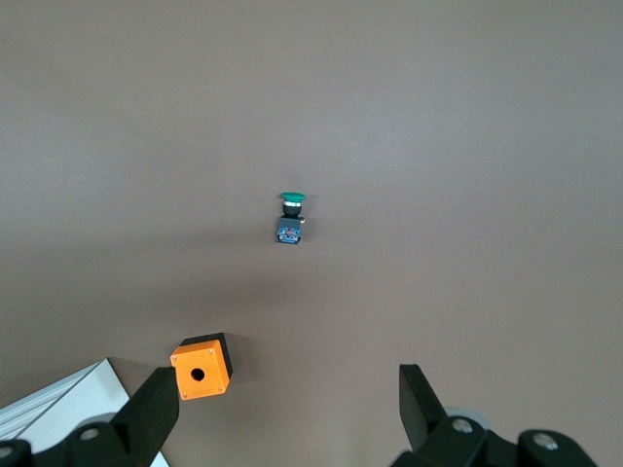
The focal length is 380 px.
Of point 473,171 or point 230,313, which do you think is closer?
point 473,171

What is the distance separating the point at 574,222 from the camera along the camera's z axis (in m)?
0.607

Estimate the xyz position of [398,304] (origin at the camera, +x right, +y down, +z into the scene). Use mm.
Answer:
(142, 116, 633)

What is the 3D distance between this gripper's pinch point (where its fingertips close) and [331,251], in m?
0.460

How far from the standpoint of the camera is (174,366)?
58.8 cm

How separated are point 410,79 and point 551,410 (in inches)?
24.34

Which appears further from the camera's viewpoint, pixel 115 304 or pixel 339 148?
pixel 115 304

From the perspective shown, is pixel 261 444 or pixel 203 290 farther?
pixel 261 444

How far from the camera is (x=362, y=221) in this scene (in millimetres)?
612

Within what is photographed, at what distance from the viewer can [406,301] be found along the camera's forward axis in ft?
2.074

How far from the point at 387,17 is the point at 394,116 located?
0.146 m

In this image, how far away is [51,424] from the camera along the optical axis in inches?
19.29

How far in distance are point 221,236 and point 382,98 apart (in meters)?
0.337

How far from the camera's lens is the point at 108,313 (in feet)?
2.111

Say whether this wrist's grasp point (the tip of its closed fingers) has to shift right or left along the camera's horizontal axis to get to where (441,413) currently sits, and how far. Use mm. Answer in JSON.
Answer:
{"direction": "right", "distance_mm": 50}

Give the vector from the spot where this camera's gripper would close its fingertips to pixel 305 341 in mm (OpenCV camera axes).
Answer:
(-4, 122, 482)

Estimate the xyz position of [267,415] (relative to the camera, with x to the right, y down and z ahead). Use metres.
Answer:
(-0.083, 0.323, 0.669)

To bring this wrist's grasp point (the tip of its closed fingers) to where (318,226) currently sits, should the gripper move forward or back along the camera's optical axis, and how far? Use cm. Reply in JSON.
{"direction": "forward", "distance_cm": 45.1}

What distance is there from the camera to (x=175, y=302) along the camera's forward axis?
0.638m

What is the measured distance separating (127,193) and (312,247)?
0.316 metres

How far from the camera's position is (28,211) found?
61.8 centimetres

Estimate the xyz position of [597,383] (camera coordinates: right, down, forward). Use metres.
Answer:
(0.493, 0.259, 0.650)

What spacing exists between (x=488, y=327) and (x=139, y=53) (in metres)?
0.718

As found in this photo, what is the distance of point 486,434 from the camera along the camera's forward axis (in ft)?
0.331

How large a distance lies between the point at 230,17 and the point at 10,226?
1.631 ft
